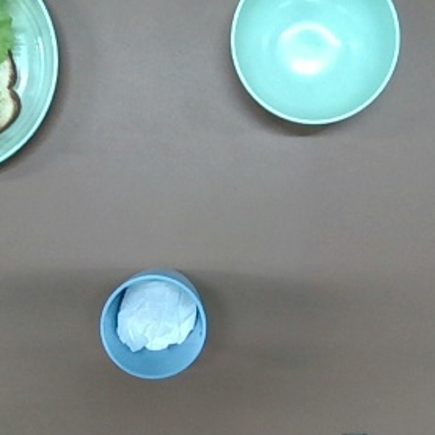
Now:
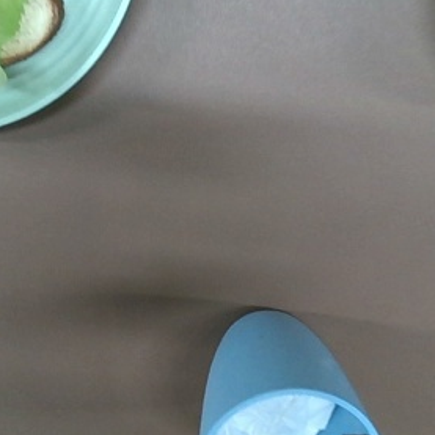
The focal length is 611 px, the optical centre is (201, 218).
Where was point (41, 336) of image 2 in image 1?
[21, 303]
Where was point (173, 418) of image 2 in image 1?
hidden
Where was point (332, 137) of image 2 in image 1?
[181, 158]
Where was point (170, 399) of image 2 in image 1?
hidden
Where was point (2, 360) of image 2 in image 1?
out of view
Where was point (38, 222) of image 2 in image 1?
[14, 228]
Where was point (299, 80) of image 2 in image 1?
[157, 128]
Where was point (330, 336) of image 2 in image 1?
[202, 284]
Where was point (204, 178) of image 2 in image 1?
[110, 191]
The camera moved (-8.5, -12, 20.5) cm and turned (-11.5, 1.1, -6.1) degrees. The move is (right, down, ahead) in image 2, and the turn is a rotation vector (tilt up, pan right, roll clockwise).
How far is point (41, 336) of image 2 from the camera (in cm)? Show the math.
Same point in image 1: (21, 303)
Lens distortion: small
With the camera's turn undone = (21, 303) rotated by (11.5, -1.1, 6.1) degrees = (8, 160)
Disparity in y = 160 - 336 = -176 px
Pixels from centre = 160 - 218 = -58 px
Depth = (focal length · move down - pixels from centre · move ahead) / disparity = (611 · (-12) - (-58) · 20.5) / (-176) = (-7332 - (-1189)) / (-176) = -6143 / (-176) = 34.9 cm
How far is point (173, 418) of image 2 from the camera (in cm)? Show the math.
Same point in image 1: hidden, so can't triangulate
Estimated depth ≈ 36.5 cm
